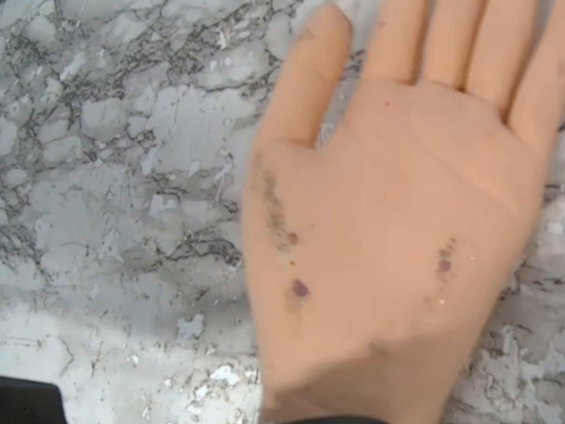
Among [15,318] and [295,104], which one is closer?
[295,104]

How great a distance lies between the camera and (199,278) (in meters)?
0.214

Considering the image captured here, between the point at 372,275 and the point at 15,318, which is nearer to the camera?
the point at 372,275

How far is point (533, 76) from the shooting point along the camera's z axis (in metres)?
0.132

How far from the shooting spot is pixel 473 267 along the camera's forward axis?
115mm

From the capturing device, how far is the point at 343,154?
134 millimetres

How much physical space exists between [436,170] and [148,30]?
0.679 ft

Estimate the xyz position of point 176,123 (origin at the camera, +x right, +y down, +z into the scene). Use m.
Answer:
(-0.047, -0.038, 0.250)

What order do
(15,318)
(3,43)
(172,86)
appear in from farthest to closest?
(3,43) → (15,318) → (172,86)

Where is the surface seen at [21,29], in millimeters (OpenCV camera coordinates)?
(-163, -108, 368)

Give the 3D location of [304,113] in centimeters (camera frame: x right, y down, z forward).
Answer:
(0.8, -2.6, 14.4)

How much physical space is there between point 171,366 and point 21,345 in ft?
0.361

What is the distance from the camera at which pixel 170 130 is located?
0.251m

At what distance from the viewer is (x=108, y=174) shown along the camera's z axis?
10.70 inches

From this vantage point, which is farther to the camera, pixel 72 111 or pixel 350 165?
pixel 72 111

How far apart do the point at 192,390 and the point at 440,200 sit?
13.1 cm

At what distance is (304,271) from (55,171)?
22.1 centimetres

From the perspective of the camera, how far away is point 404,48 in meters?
0.148

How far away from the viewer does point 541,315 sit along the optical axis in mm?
126

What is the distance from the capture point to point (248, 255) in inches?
5.22

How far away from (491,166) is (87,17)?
0.909 feet

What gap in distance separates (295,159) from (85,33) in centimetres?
23.2

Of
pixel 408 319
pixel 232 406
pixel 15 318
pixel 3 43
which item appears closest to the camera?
pixel 408 319
